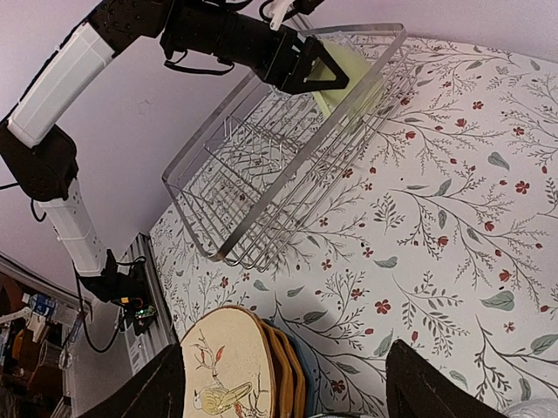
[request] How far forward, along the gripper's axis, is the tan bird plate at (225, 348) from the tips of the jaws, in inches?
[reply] Approx. 6.0 in.
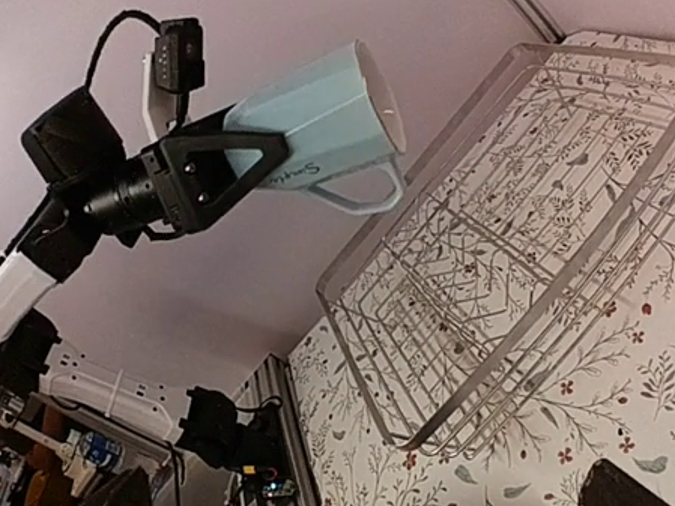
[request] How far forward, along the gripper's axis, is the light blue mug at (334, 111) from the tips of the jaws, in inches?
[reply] Approx. 9.0 in.
